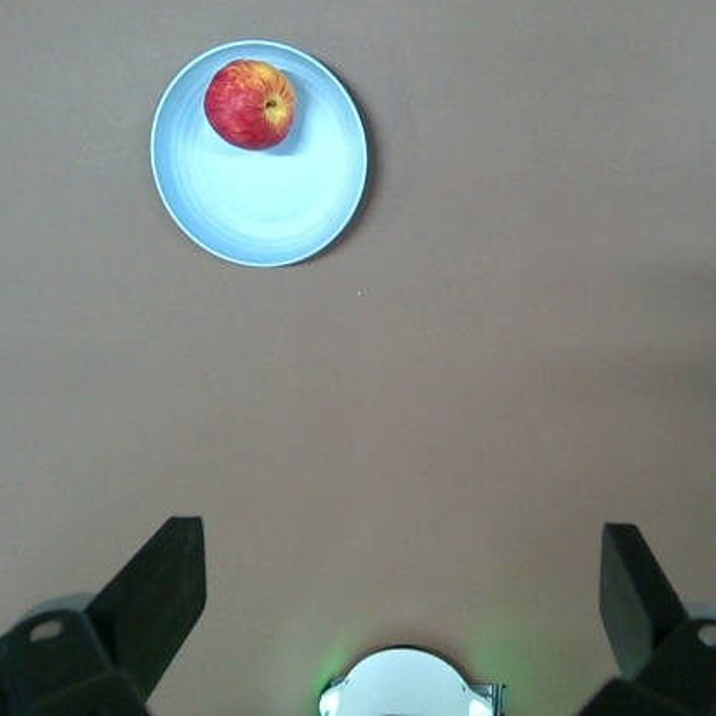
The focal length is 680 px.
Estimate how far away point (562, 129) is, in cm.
60.4
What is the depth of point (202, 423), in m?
0.679
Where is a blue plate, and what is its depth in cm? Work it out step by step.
Location: (265, 207)
Edge pixels: (258, 42), (258, 265)
Size in pixels = 265 − 42 = 223 px
True size ≈ 19.7 cm
Depth = focal length × true size ÷ size in pixels = 680 × 19.7 ÷ 223 = 60.1 cm
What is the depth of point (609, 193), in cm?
61.2
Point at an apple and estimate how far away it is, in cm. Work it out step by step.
Location: (251, 98)
Edge pixels: (204, 104), (294, 104)
Size in pixels = 294 − 204 = 90 px
True size ≈ 7.4 cm
Depth = focal length × true size ÷ size in pixels = 680 × 7.4 ÷ 90 = 55.9 cm
